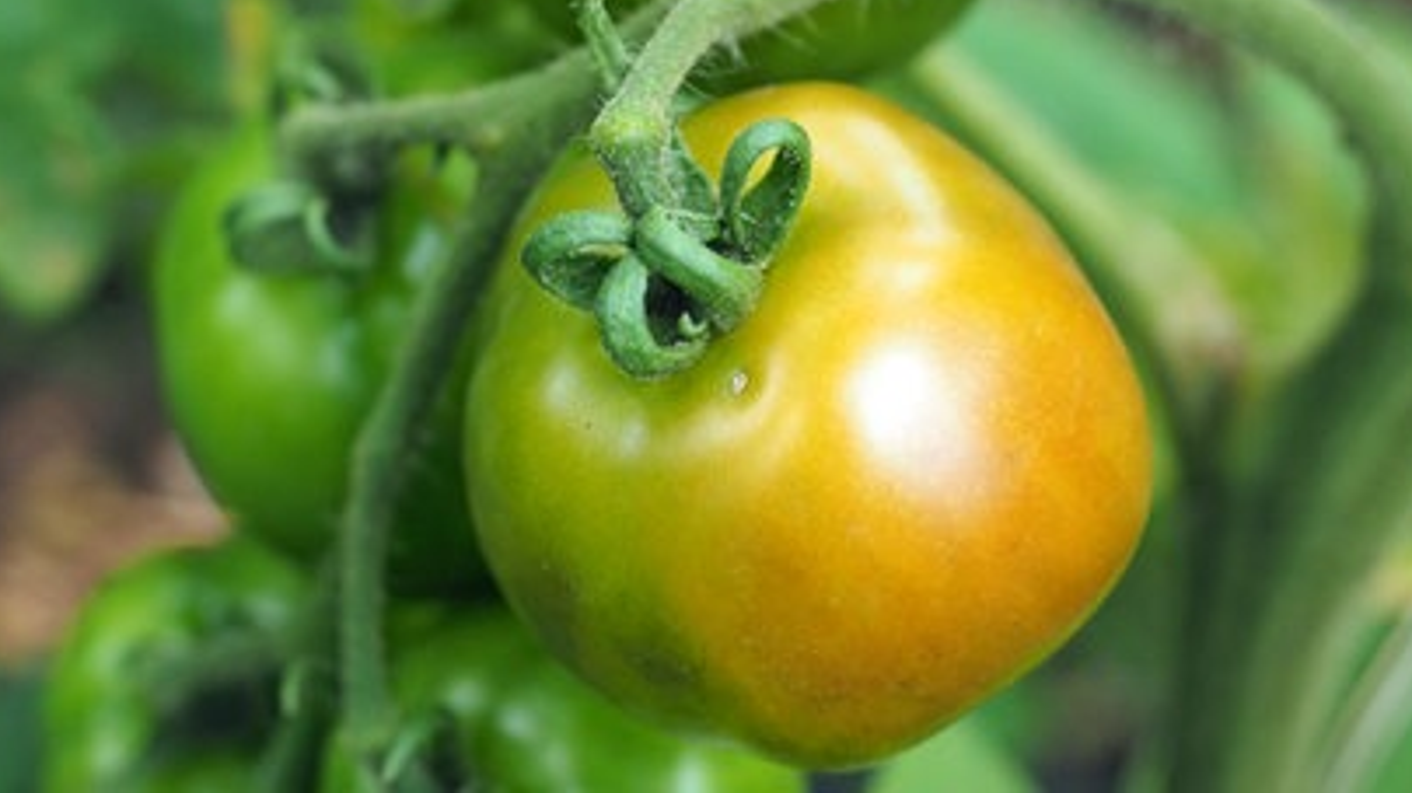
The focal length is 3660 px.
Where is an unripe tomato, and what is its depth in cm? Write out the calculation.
Pixel: (823, 455)
Edge pixels: (508, 595), (1109, 323)
Apparent size = √((1109 - 508)² + (595 - 323)²) = 660 px
Actual size ≈ 6.2 cm
Distance = focal length · actual size / apparent size = 3660 · 6.2 / 660 = 34.4 cm
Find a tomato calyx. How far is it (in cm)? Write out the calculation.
Pixel: (679, 253)
Edge pixels: (588, 312), (809, 158)
Apparent size = √((809 - 588)² + (312 - 158)²) = 269 px
Actual size ≈ 2.5 cm
Distance = focal length · actual size / apparent size = 3660 · 2.5 / 269 = 34.0 cm
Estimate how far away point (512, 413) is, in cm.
35.7
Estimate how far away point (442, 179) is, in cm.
42.6
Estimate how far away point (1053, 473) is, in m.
0.34
